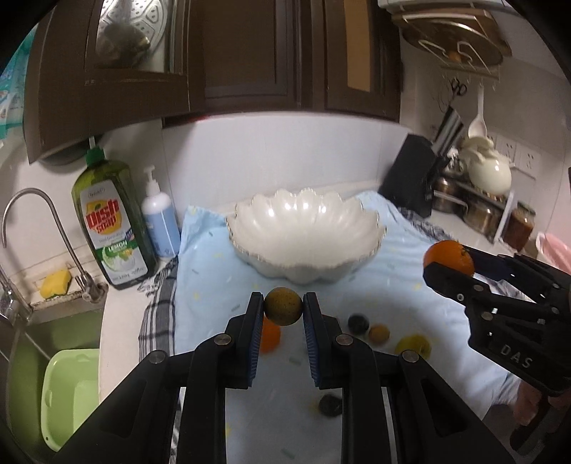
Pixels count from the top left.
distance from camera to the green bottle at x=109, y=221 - 10in
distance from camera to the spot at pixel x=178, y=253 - 16in
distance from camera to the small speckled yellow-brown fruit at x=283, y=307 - 5in
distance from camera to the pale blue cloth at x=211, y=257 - 16in
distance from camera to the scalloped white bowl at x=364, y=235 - 16in
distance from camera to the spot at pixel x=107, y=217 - 10in
